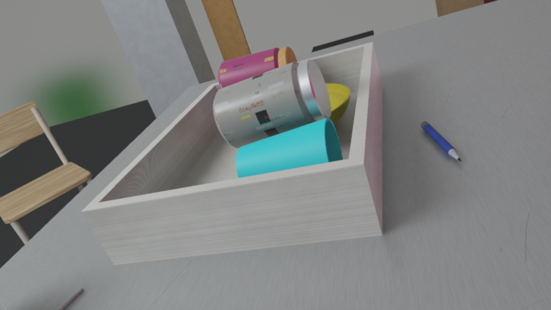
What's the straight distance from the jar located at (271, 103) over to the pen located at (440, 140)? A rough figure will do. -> Around 19cm.
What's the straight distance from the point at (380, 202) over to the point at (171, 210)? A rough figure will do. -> Around 20cm.
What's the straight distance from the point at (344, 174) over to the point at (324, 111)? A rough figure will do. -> Around 15cm.
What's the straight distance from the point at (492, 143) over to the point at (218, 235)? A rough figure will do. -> Around 30cm.
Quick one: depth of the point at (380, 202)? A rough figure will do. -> Around 41cm.
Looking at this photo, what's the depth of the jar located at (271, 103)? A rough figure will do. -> Around 48cm.
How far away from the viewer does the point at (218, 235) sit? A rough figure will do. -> Around 42cm.
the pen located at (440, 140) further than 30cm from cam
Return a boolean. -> True
